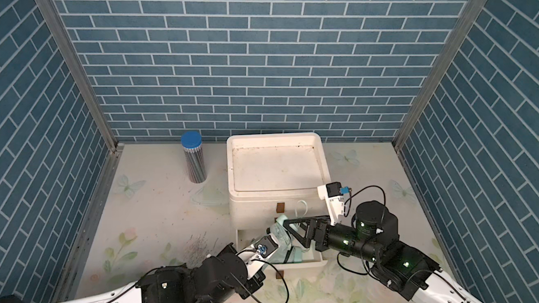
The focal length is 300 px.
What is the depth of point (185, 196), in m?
1.074
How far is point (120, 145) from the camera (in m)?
1.247
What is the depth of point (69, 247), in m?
0.984
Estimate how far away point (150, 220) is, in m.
1.008
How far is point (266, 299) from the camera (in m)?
0.849
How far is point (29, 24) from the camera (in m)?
0.799
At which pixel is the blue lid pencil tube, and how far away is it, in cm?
(191, 141), 96.1 cm
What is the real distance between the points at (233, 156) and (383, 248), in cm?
46.2
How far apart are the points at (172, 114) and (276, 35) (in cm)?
48.9
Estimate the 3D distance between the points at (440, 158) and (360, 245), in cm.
64.6
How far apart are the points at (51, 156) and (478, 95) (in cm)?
124.4
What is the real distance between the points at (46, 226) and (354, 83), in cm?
108.2
